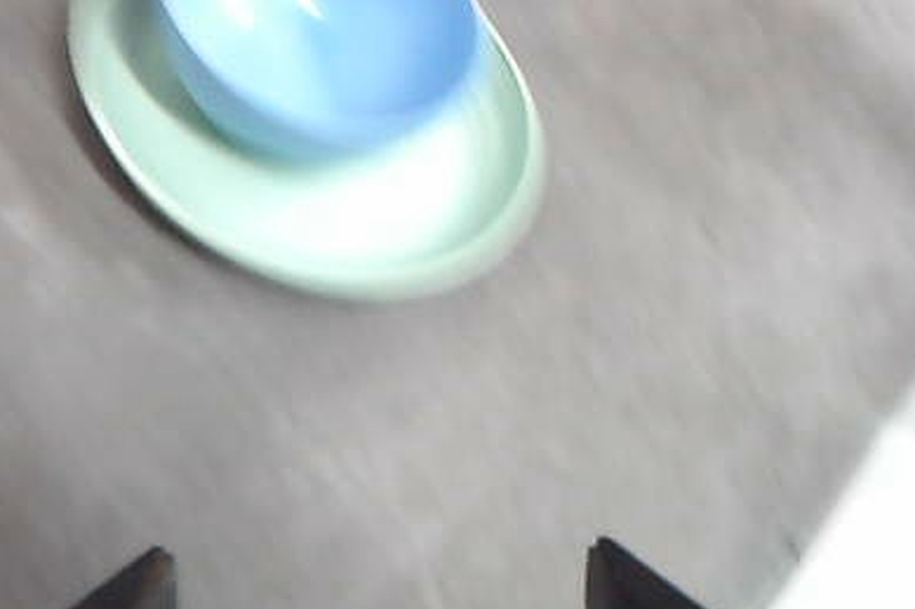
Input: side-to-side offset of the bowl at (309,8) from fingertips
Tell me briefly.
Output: Estimate: 3.5 centimetres left.
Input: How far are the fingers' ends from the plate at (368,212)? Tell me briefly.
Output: About 33.3 centimetres from the plate at (368,212).
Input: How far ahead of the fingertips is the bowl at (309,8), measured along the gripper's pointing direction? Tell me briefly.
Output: Around 39.9 centimetres to go.
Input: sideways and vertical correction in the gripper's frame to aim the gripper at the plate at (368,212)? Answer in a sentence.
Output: Go 0.8 centimetres left and 4.4 centimetres down.
